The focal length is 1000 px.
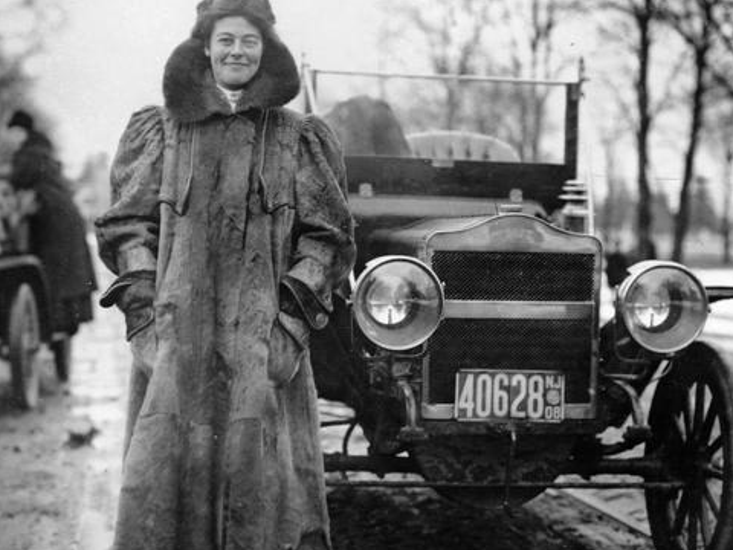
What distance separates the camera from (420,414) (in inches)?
145

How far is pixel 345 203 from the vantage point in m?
3.04

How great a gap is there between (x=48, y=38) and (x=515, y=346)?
1480 centimetres

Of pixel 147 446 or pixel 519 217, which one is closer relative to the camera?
pixel 147 446

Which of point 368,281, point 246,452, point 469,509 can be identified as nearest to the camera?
point 246,452

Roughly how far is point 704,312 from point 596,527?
57.8 inches

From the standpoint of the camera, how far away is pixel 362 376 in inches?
154

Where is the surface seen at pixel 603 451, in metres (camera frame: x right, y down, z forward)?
(0.94, 0.70, 4.02)

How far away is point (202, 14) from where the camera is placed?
119 inches

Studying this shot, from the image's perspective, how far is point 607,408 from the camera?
12.6ft

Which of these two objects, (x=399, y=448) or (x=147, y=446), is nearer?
(x=147, y=446)

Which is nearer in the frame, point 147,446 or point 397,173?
point 147,446

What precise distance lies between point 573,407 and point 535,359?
9.1 inches

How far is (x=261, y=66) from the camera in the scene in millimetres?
3036

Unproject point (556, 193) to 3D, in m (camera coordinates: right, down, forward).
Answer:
(1.01, -0.44, 5.39)

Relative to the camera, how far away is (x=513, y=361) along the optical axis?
376 cm

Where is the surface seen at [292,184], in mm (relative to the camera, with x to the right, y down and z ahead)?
(-221, -271, 2975)

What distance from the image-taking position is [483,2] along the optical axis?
58.3 feet

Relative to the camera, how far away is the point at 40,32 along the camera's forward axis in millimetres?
16441

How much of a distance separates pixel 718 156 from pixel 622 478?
2914cm

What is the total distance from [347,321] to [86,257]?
550cm

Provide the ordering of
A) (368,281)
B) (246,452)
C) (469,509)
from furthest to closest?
(469,509)
(368,281)
(246,452)

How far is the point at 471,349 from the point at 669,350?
0.71m
